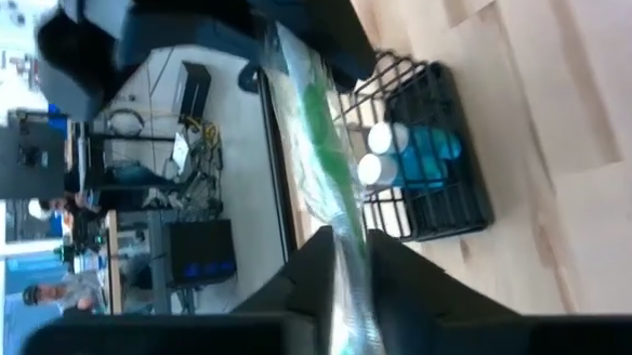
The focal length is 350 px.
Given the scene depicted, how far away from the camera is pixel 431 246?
1.073 ft

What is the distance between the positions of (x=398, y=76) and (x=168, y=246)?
2.452m

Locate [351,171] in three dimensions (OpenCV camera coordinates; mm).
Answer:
(10, -2, 101)

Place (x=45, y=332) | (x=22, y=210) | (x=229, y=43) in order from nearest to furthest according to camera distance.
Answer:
(x=45, y=332) < (x=229, y=43) < (x=22, y=210)

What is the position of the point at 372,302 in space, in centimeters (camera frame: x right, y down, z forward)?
(1.5, 3.3, 9.1)

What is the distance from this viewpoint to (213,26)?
10.1 cm

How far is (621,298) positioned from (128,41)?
0.292 meters

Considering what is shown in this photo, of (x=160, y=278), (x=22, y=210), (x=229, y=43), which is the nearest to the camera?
(x=229, y=43)

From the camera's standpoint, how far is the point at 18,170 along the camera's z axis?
2.636 m

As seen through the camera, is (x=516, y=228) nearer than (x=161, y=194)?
Yes

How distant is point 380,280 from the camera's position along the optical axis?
0.085m

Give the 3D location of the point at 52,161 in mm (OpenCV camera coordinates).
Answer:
(-2096, -125, 2771)

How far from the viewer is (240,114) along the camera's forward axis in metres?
2.616

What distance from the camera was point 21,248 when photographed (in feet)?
10.365

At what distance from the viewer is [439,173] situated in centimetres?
29.1

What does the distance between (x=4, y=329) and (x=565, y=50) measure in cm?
422.4

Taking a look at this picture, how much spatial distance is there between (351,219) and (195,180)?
10.075 feet

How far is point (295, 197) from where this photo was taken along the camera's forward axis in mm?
513

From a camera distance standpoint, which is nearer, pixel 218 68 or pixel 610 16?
pixel 610 16

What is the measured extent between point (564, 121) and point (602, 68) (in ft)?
0.125

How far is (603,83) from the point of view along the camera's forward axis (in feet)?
0.735

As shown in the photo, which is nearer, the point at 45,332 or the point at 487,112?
the point at 45,332

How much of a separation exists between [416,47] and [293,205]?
27.7cm
